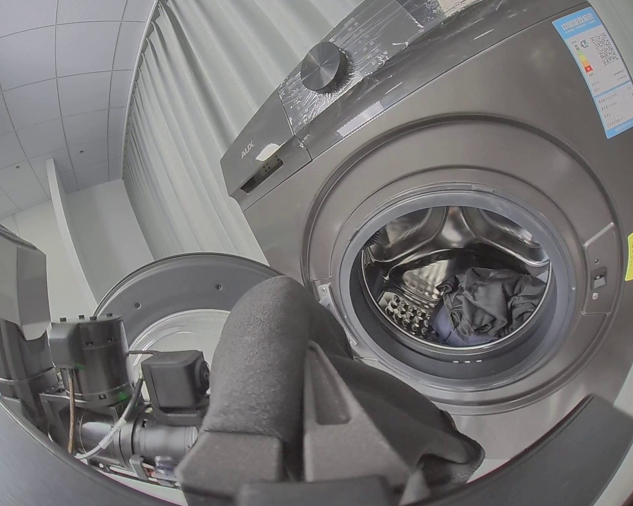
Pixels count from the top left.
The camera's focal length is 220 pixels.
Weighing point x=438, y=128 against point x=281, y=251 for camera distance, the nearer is point x=438, y=128.
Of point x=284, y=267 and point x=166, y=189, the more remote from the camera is point x=166, y=189.
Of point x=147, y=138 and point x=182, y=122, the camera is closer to point x=182, y=122.
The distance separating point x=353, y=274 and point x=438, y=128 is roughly 228 mm.
